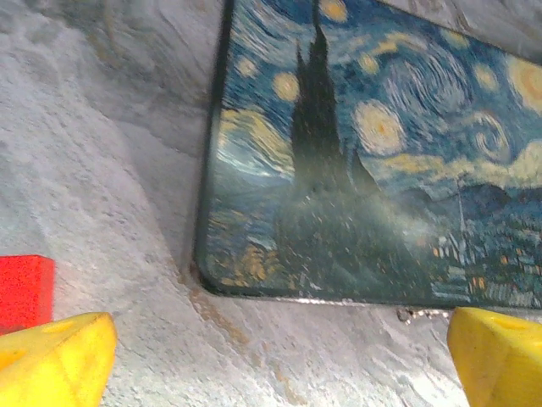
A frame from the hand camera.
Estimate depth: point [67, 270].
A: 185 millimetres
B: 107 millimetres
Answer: A: 185 millimetres
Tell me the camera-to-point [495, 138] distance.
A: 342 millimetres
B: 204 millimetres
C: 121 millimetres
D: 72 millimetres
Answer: B: 204 millimetres
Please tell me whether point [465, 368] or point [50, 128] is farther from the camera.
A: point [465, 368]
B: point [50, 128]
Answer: B: point [50, 128]
